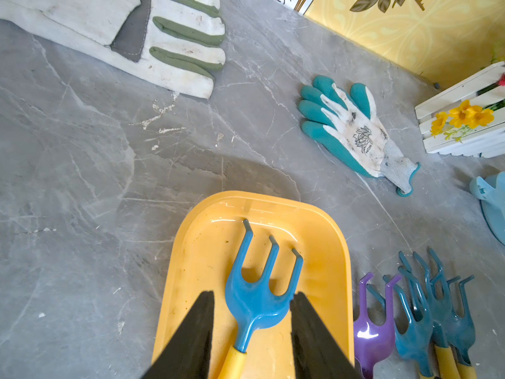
1. In the camera image, which side of the hand is the storage box @ (199,249) on: right or left? Format: JSON
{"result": "left"}
2. With respect to the picture, does the storage box @ (199,249) head down or up to reach the yellow handle @ (233,365)? Format: JSON
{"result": "down"}
3. Say the robot moves its gripper 30 cm forward in the direction it's pointing. Would the fingertips end up short of where they'd be level with the storage box @ (199,249)? Format: JSON
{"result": false}
4. Left or right: which lateral move takes the gripper toward the yellow handle @ (233,365)? Format: JSON
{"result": "left"}
